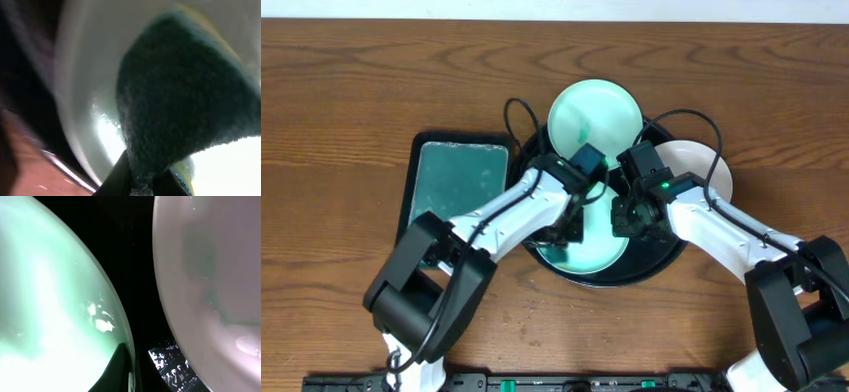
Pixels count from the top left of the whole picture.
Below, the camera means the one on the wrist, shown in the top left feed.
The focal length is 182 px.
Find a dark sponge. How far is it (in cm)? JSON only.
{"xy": [184, 95], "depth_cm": 8.8}
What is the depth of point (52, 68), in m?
0.091
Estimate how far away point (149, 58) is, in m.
0.088
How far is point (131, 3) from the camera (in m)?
0.080
